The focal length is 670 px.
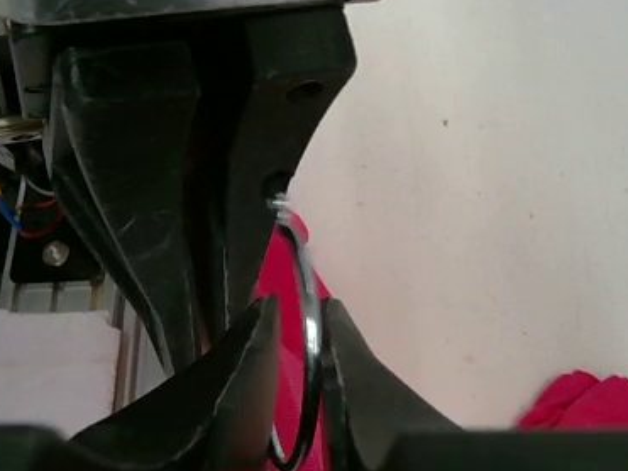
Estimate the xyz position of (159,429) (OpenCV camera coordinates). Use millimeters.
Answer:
(-18, 22, 76)

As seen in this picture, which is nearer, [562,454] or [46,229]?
[562,454]

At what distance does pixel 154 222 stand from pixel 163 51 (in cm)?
4.6

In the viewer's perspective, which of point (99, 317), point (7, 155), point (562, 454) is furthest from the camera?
point (99, 317)

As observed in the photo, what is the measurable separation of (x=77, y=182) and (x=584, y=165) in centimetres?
45.0

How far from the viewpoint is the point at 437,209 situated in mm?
514

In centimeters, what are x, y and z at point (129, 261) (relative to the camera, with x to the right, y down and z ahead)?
(-4.3, 0.6, 15.7)

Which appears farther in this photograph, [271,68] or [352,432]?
[271,68]

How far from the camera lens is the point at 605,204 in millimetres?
509

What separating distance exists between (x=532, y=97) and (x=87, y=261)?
0.385 m

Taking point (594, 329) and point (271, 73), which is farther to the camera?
point (594, 329)

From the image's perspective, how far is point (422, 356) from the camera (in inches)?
18.22

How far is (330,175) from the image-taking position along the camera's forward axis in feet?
1.747

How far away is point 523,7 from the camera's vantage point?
0.602 m

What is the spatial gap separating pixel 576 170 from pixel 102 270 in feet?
1.233

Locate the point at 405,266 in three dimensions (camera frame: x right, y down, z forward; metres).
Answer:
(0.068, 0.023, 0.494)

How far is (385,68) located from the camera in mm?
578

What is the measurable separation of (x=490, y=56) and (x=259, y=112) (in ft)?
1.620

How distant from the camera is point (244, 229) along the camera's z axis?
0.539 feet

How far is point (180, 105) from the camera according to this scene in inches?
4.78

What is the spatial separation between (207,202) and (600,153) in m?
0.453

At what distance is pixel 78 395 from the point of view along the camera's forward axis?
46.3cm

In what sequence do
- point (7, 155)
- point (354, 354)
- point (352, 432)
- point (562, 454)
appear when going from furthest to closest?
point (7, 155) > point (354, 354) > point (352, 432) > point (562, 454)
